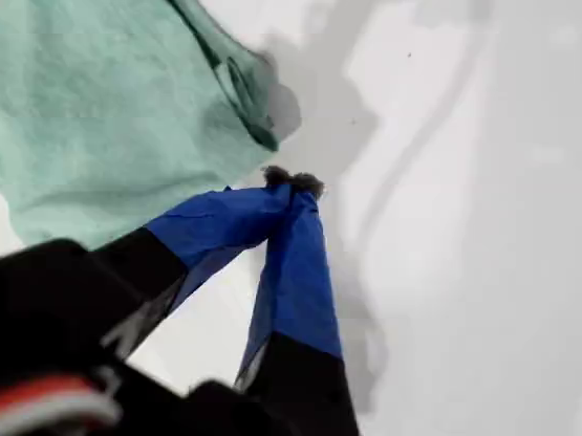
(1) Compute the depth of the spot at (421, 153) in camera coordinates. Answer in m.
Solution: 0.251 m
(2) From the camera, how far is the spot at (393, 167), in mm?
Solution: 258 mm
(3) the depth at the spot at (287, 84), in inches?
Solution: 10.1 in
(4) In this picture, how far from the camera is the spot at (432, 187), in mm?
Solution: 255 mm
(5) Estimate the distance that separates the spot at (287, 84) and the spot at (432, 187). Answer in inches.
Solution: 3.5 in
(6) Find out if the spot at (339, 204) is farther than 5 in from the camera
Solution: yes
